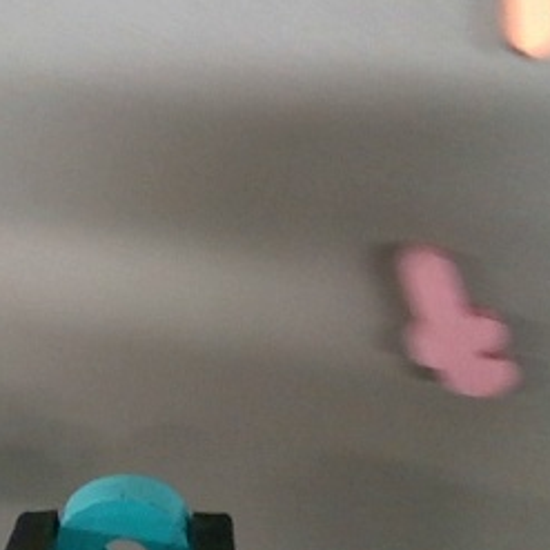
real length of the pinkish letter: 3.4 centimeters
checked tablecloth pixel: not in the image
